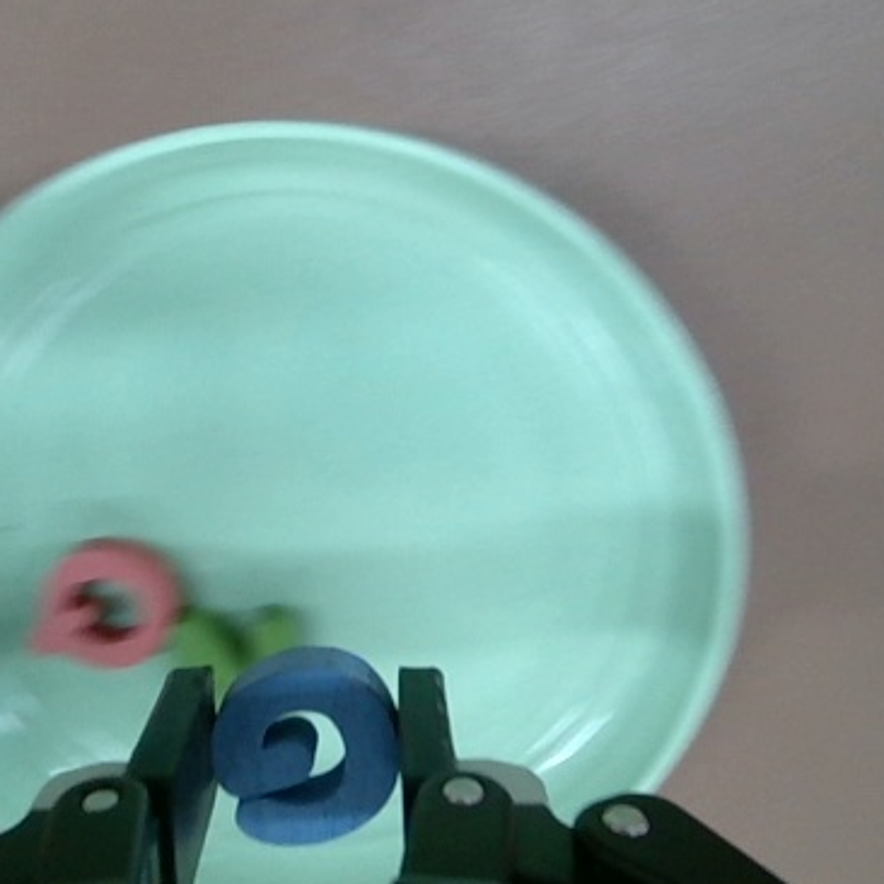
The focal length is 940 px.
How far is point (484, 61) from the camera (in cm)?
20.4
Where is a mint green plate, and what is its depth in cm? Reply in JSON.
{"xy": [320, 361], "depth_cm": 21.7}
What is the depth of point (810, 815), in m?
0.247
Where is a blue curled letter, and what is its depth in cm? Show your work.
Location: (266, 742)
Edges: (305, 648), (305, 844)
Apparent size = 844 - 648 = 196 px
Physical size: about 3.2 cm
Depth = focal length * physical size / apparent size = 940 * 3.2 / 196 = 15.3 cm
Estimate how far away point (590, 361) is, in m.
0.210
